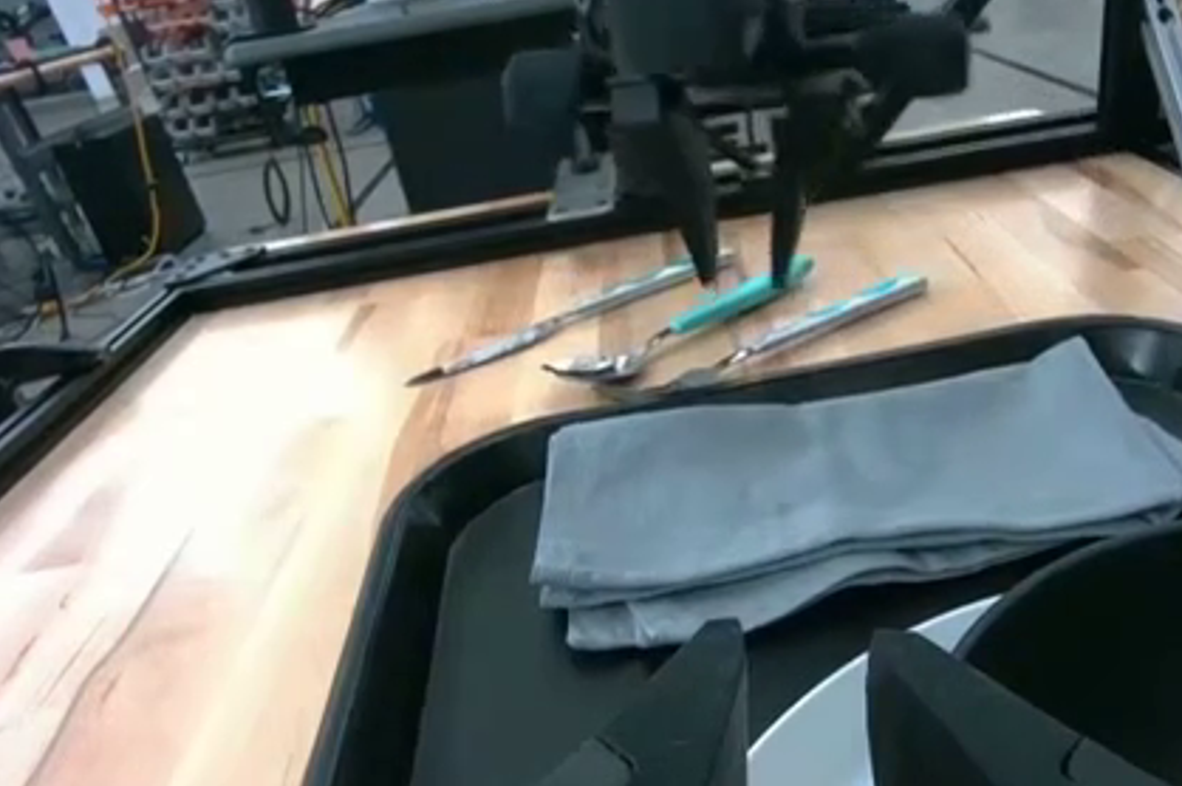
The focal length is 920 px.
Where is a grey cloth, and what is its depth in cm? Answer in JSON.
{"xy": [730, 510], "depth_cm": 33.6}
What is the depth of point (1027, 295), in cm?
51.0
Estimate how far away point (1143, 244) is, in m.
0.547
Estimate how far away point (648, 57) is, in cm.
32.5
